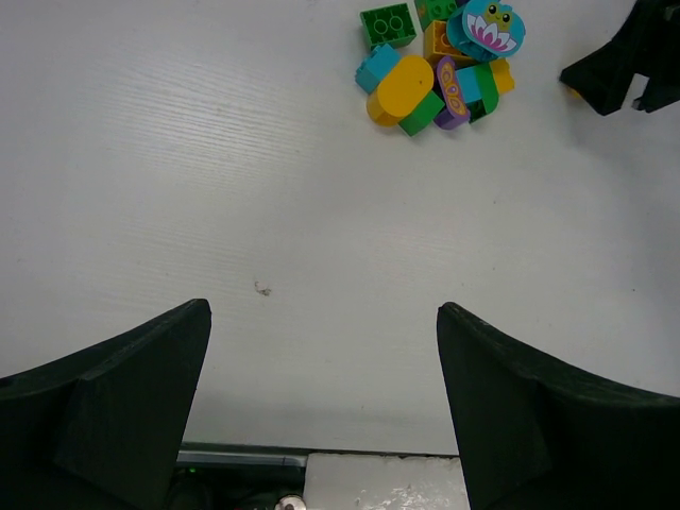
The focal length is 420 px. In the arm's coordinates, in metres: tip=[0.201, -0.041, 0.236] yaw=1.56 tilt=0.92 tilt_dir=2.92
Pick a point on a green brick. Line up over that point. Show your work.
Green brick: pixel (388, 23)
Going straight down, the gripper lands at: (263, 283)
Error right in the image ≈ 0.109 m
Error up in the image ≈ 0.238 m
Image right, in the arm's axes = (cos(yaw), sin(yaw)) = (cos(1.56), sin(1.56)) = (0.011, 1.000)
Image up, in the arm's axes = (-sin(yaw), cos(yaw)) = (-1.000, 0.011)
Move = error right × image right + error up × image up = 0.109 × (0.011, 1.000) + 0.238 × (-1.000, 0.011) = (-0.237, 0.112) m
Target = tip + move = (0.201, -0.041) + (-0.237, 0.112) = (-0.036, 0.071) m
Distance to move = √((-0.237)² + 0.112²) = 0.262 m
Lined up before the move (within 0.02 m)? 0.262 ≥ 0.02, so no
